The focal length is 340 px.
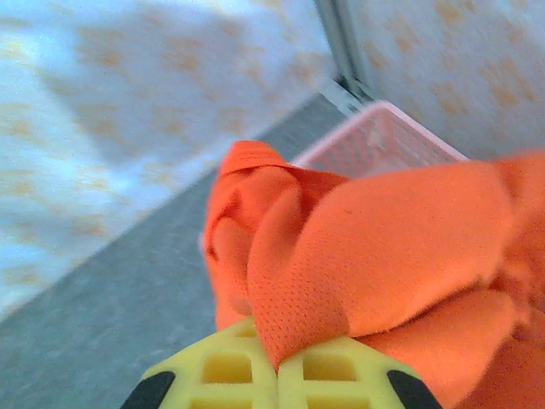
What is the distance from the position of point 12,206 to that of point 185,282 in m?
0.270

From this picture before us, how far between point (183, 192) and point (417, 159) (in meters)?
0.359

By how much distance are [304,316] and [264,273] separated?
1.6cm

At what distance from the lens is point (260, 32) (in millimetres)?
470

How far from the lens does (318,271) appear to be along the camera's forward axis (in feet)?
0.271

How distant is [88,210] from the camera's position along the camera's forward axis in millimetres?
539

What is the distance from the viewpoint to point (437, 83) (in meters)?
0.385

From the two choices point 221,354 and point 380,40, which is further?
point 380,40

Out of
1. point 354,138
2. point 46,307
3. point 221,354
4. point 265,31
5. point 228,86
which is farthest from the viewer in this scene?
point 46,307

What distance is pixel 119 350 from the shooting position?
1.480 ft

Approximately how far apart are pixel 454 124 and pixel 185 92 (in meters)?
0.354

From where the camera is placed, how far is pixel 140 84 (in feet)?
1.478

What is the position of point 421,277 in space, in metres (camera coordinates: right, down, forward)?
(0.040, 0.020, 0.092)

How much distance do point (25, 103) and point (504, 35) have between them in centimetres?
49.8

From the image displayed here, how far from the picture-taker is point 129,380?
42.2cm

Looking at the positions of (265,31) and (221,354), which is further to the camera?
(265,31)

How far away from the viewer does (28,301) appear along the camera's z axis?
1.904ft

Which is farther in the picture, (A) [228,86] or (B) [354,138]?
(A) [228,86]

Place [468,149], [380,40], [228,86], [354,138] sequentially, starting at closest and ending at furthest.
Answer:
[354,138] < [468,149] < [380,40] < [228,86]

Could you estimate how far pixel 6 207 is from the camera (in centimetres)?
48.3

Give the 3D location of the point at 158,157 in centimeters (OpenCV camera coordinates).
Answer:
(-17.4, -7.3, 52.9)

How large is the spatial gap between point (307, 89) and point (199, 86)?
0.177 m

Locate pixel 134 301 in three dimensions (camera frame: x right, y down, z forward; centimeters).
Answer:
(-19.2, 13.5, 48.2)
